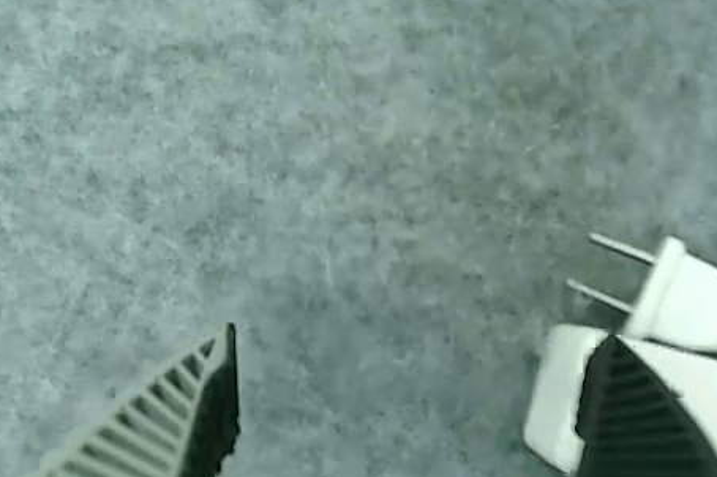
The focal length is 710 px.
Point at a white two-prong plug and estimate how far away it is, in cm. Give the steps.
Pixel: (690, 308)
Edges: (691, 349), (714, 267)
Span in pixels = sqrt((714 - 691)^2 + (349 - 267)^2) = 85 px
Physical span ≈ 1.8 cm
Distance = focal length * physical span / span in pixels = 710 * 1.8 / 85 = 15.0 cm
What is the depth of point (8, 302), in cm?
15.7
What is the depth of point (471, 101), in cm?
17.5
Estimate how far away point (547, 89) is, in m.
0.178
